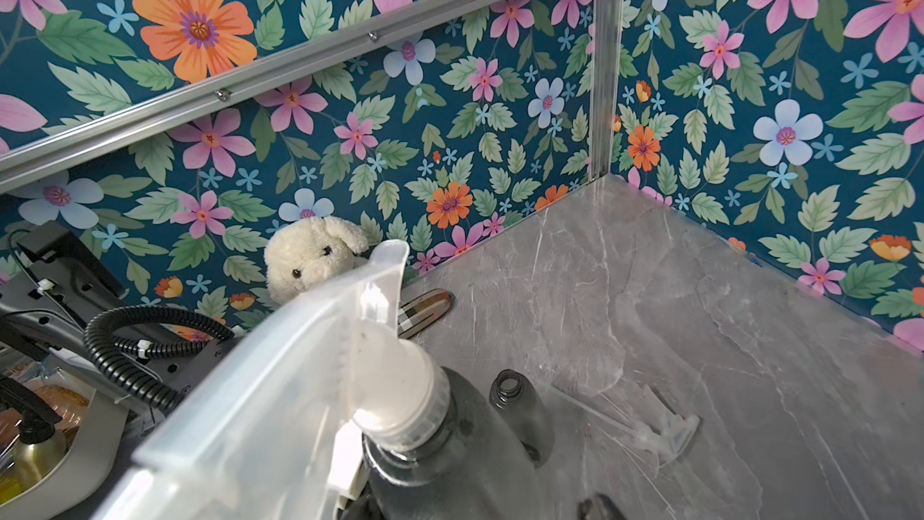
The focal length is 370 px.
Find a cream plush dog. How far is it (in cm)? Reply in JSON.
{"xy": [311, 249], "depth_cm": 55.1}
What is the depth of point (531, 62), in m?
0.678
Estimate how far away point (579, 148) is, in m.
0.843
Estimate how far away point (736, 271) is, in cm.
62.3
